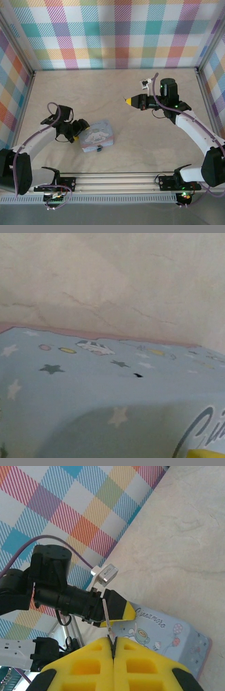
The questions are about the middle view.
(1) distance from camera to the spot at (11, 408) (inches)? Tell me briefly.
Solution: Estimated at 3.0 inches.
(2) Let me know the depth of the tin located at (93, 402). Measure in inches. Tell me briefly.
Solution: 2.6 inches.
(3) Is the camera more than 7 inches away from the spot at (44, 235)?
Solution: no
